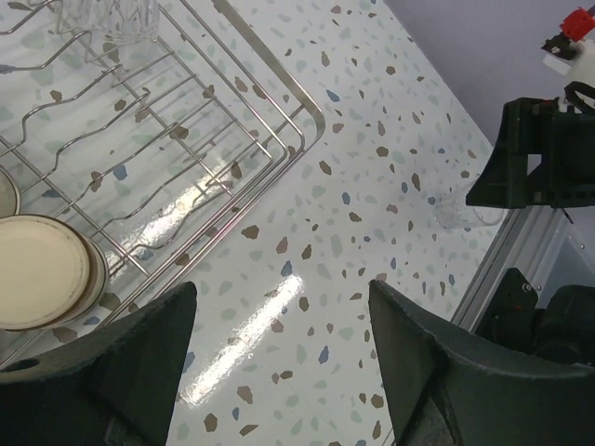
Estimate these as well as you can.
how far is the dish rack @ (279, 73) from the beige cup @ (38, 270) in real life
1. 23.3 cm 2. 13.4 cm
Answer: 1
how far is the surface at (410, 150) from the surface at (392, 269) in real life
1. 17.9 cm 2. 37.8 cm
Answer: 1
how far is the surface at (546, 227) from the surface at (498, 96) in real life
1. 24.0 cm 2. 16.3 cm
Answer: 1
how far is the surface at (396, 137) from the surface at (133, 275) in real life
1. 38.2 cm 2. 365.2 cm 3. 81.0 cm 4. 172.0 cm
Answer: 1
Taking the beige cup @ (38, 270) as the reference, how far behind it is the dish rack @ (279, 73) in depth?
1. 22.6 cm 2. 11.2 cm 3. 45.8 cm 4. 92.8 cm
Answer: 2
